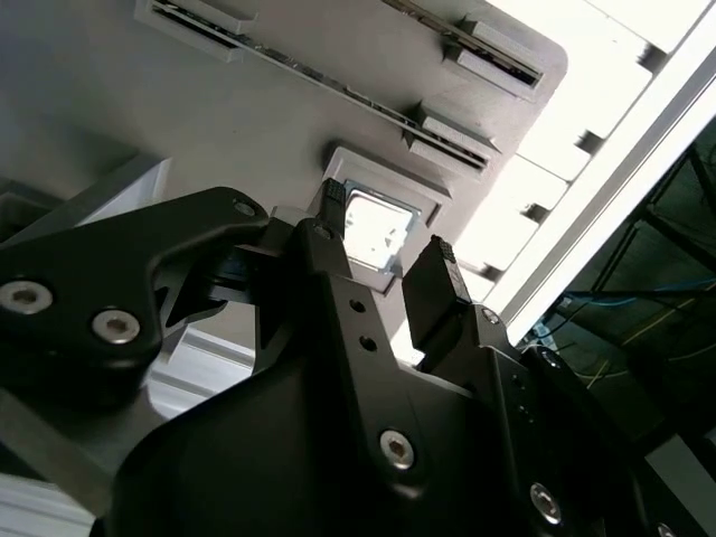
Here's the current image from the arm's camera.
Question: How far away does the cpu located at (374, 228) sit from the point where this was shot? Use a full sentence.
Answer: The picture puts the cpu located at (374, 228) at a depth of 20.7 cm.

Question: The point at (432, 60) is it farther from camera than the point at (235, 398)?
Answer: Yes

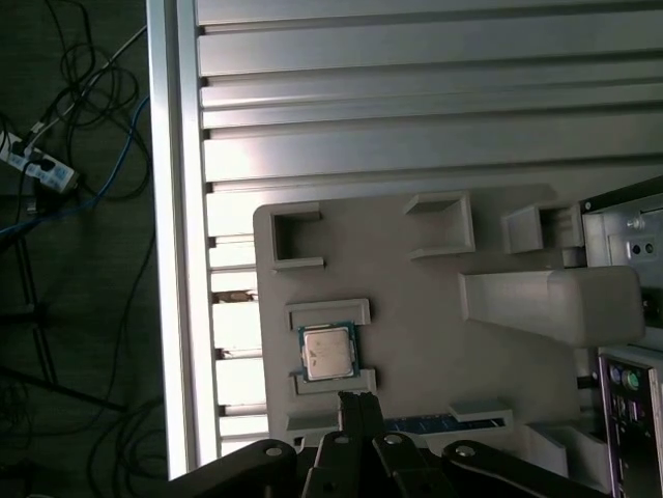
Question: How far away does the cpu located at (328, 352) sit from the point where this was shot? Use a full sentence.
Answer: The picture puts the cpu located at (328, 352) at a depth of 27.2 cm.

Question: The point at (41, 218) is it farther from camera than the point at (244, 416)?
Answer: Yes

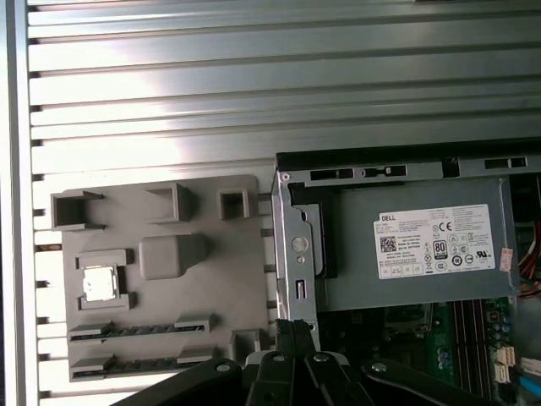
Question: How far away does the point at (260, 129) sit from the point where this was shot? Use a full sentence.
Answer: The picture puts the point at (260, 129) at a depth of 38.3 cm.

Question: The big white label located at (433, 240) is it farther from camera than the point at (245, 195)?
Answer: No

